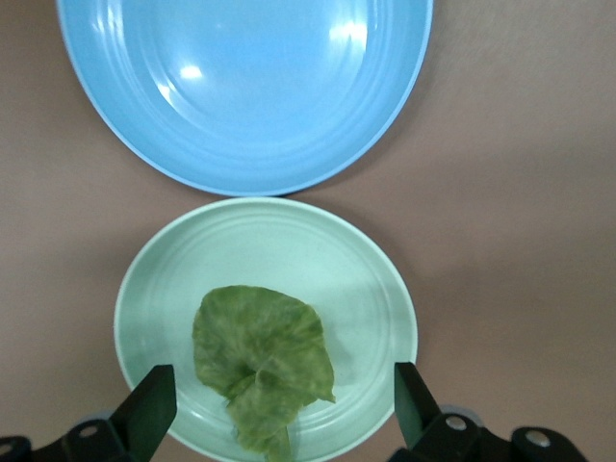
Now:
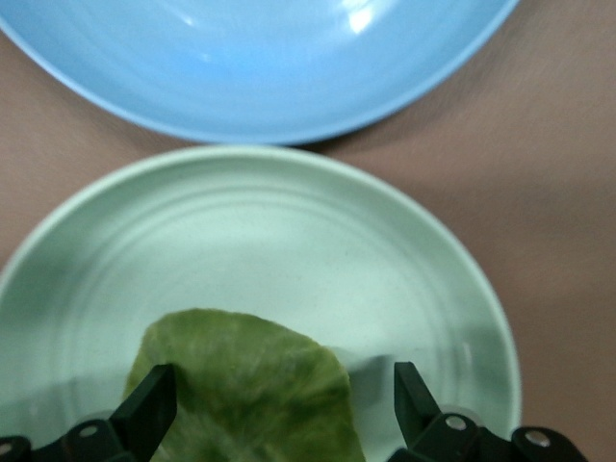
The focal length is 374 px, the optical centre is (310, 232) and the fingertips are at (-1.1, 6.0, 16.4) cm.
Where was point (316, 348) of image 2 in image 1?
[302, 306]
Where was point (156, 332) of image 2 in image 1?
[208, 300]
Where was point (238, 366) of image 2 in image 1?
[257, 317]
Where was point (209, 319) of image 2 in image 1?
[239, 290]
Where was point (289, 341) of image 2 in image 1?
[286, 301]
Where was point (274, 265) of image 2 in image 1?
[276, 257]
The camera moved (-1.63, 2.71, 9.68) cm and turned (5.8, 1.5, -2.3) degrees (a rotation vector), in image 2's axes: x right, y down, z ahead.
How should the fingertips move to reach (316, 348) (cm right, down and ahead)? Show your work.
Same point in image 1: (302, 306)
Lens distortion: small
Corrected for the turn = (302, 306) rotated by (-5.8, -1.5, 2.3) degrees = (288, 346)
Disparity in x = 288 - 316 = -28 px
Pixels from centre = 288 - 310 = -22 px
Depth = (focal length × move right - pixels from centre × move ahead) / disparity = (374 × (-1.63) - (-22) × 9.68) / (-28) = (-609.62 - (-212.96)) / (-28) = -396.66 / (-28) = 14.2 cm
Right of the camera = (x - centre x) × depth / focal length = (316 - 310) × 14.2 / 374 = 0.2 cm
Down from the camera = (y - centre y) × depth / focal length = (348 - 232) × 14.2 / 374 = 4.4 cm
Offset = (right, down, depth) - fingertips = (0.2, 4.4, 14.2) - (-1.1, 6.0, 16.4) = (1.3, -1.6, -2.2) cm
Between the fingers? maybe
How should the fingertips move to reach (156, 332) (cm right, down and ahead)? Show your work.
Same point in image 1: (208, 300)
Lens distortion: small
Corrected for the turn = (208, 300) rotated by (-5.8, -1.5, 2.3) degrees = (191, 336)
Disparity in x = 191 - 156 = 35 px
Pixels from centre = 191 - 310 = -119 px
Depth = (focal length × move right - pixels from centre × move ahead) / disparity = (374 × (-1.63) - (-119) × 9.68) / 35 = (-609.62 - (-1151.92)) / 35 = 542.3 / 35 = 15.5 cm
Right of the camera = (x - centre x) × depth / focal length = (156 - 310) × 15.5 / 374 = -6.4 cm
Down from the camera = (y - centre y) × depth / focal length = (332 - 232) × 15.5 / 374 = 4.1 cm
Offset = (right, down, depth) - fingertips = (-6.4, 4.1, 15.5) - (-1.1, 6.0, 16.4) = (-5.3, -1.9, -0.9) cm
Between the fingers? no
